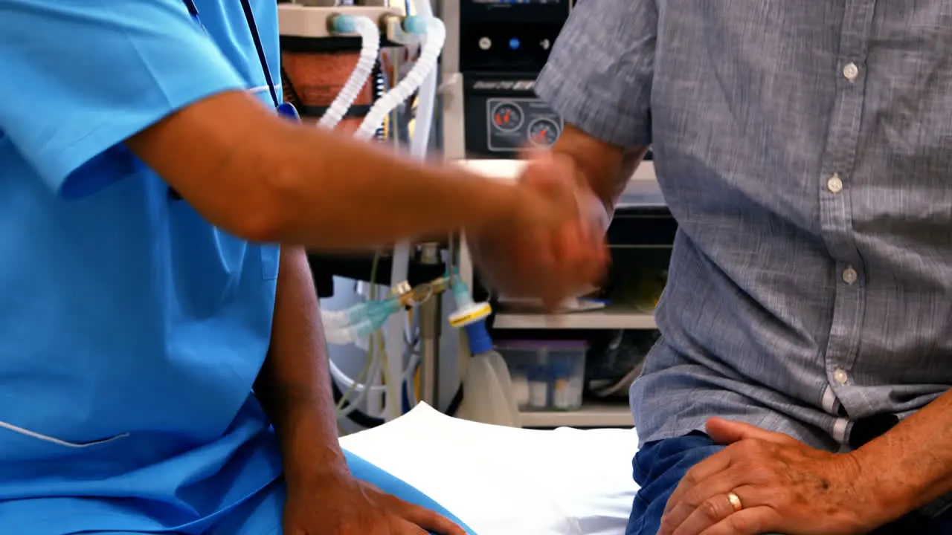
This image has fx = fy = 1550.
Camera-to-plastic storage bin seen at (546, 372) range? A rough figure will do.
2.7 m

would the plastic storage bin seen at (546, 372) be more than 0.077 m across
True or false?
True

